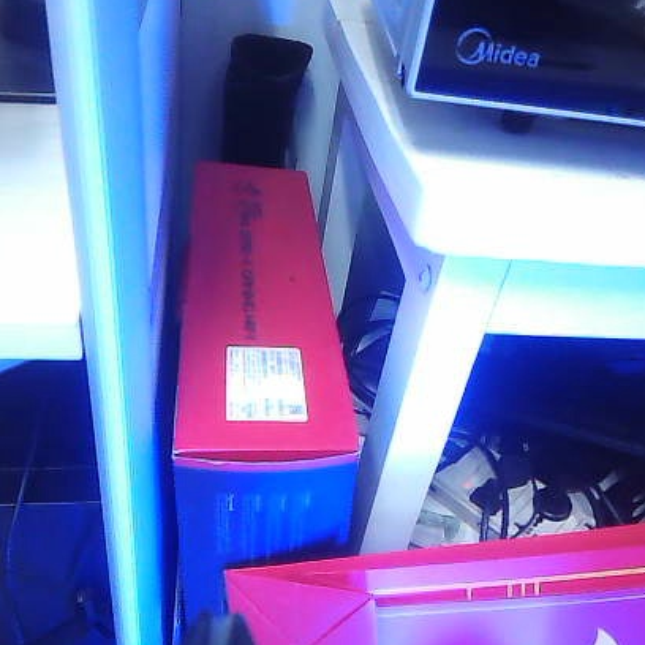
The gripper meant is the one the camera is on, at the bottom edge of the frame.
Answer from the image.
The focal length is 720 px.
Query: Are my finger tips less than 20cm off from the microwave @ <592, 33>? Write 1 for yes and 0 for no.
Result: 0
